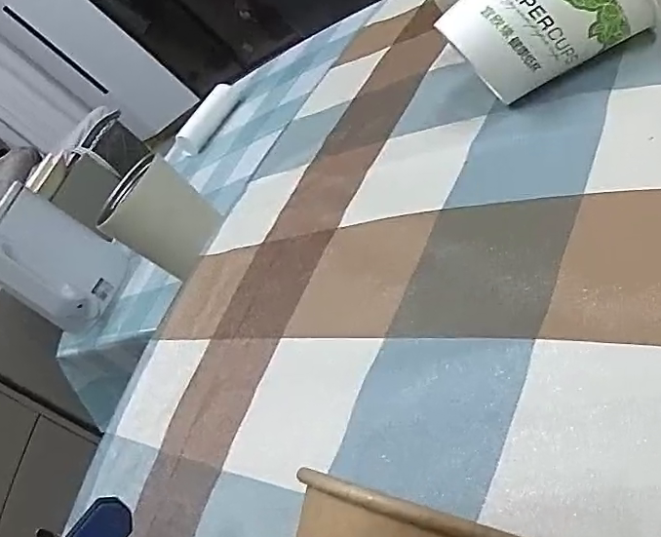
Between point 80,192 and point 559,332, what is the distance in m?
1.202

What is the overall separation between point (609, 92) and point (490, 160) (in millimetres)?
64

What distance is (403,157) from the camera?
0.321 m

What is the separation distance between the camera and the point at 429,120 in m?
0.330

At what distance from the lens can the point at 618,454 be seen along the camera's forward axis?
0.460 ft

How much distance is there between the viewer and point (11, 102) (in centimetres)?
289.2

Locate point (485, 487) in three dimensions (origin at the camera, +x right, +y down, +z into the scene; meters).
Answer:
(0.045, 0.064, 0.162)

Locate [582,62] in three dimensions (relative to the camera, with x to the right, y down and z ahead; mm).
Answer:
(119, -111, 274)

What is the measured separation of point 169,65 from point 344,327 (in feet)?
10.300

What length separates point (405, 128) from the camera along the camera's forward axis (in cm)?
34.4

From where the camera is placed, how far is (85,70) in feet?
10.138

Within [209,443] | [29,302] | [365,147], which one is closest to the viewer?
[209,443]

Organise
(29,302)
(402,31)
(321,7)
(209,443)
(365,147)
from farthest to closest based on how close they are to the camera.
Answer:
(321,7) → (29,302) → (402,31) → (365,147) → (209,443)

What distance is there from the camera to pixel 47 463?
1.045 metres

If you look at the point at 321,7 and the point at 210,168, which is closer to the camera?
the point at 210,168

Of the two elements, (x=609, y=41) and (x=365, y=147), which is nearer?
(x=609, y=41)

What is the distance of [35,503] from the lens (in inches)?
39.85

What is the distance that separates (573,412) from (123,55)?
3.289m

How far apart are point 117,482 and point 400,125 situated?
26.6 centimetres

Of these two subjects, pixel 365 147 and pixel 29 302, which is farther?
pixel 29 302

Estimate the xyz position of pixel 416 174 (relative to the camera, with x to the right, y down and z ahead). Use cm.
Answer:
(4.2, -4.8, 29.9)

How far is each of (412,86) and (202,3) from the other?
2614 millimetres

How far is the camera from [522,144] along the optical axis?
0.850ft
